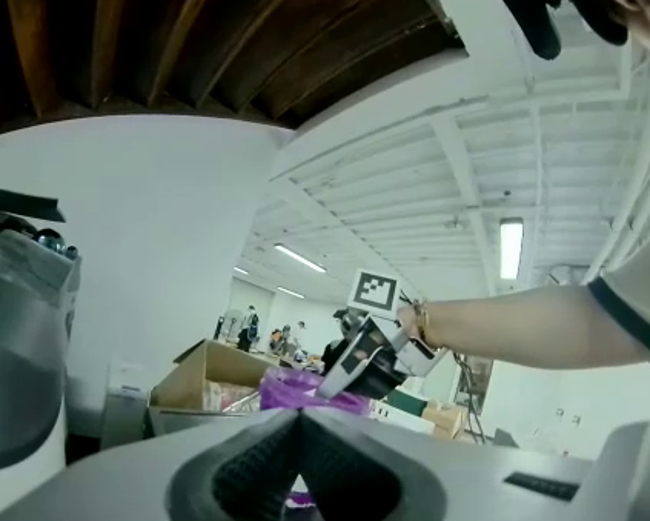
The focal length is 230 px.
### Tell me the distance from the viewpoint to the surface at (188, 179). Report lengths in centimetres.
116.3 cm

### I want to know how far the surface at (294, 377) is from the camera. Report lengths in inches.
15.0 in

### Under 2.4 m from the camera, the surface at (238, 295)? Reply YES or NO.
NO

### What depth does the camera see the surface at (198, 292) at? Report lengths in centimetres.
123.0 cm

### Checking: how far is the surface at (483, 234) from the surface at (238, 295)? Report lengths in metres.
4.569 m

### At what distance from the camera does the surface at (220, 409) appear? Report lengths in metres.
0.742 m

